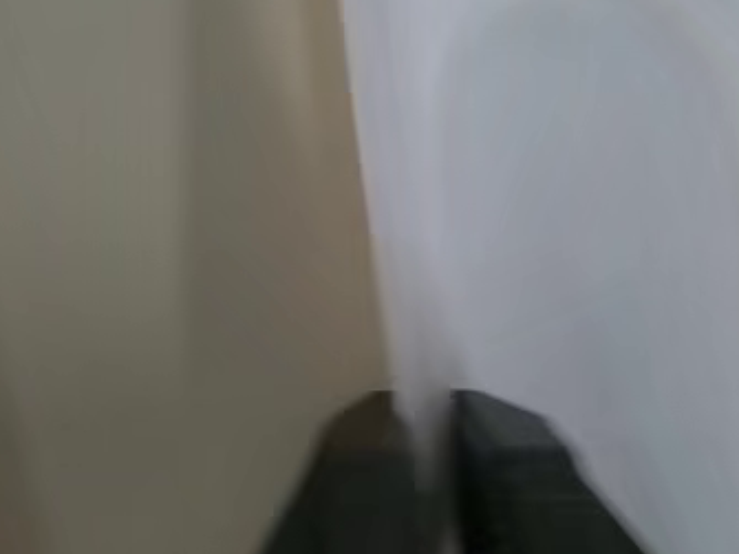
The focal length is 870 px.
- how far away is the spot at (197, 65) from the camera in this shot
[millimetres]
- 104 millimetres.
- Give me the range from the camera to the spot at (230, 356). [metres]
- 0.099 metres.
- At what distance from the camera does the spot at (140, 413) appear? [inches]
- 3.7 inches.
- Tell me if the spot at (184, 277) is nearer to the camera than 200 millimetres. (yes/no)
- Yes.
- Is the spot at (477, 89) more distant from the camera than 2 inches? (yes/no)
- Yes.
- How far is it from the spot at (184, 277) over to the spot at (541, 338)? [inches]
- 1.8 inches.
